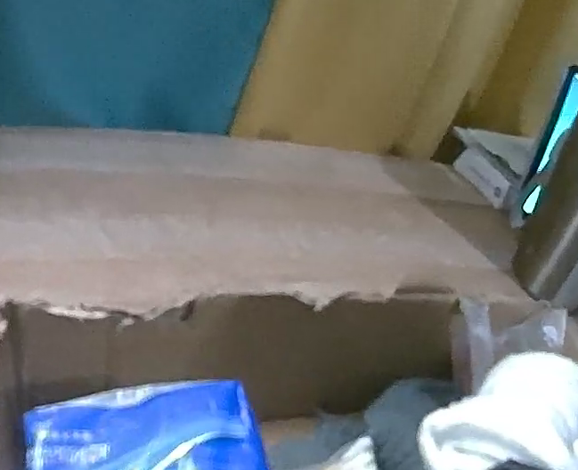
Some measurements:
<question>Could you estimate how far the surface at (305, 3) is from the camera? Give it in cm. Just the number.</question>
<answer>39.1</answer>
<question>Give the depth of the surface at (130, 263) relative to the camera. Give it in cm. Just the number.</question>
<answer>28.3</answer>
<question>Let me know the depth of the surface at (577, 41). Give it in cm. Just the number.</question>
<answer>51.0</answer>
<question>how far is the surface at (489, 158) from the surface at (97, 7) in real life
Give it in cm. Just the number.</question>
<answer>39.2</answer>
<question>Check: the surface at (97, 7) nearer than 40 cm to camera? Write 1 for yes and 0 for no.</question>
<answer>1</answer>
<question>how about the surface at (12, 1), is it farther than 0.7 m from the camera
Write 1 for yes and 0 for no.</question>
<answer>0</answer>
